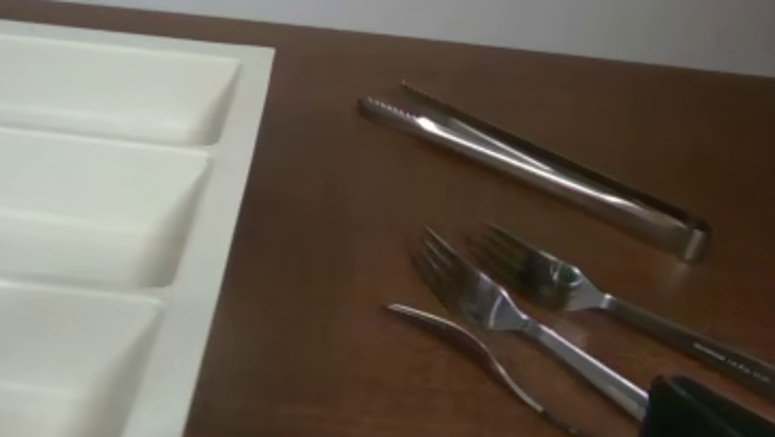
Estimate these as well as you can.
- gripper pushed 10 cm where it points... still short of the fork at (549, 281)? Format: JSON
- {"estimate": true}
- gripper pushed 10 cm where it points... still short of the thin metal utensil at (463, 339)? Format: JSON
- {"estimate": true}
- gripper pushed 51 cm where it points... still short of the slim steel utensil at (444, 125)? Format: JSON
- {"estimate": false}
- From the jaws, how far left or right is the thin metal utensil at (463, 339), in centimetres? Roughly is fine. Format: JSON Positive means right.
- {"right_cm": 7}
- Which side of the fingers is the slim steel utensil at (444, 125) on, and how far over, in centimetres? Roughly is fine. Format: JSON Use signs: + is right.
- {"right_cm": 9}
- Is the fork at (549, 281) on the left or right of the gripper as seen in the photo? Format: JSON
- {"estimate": "right"}
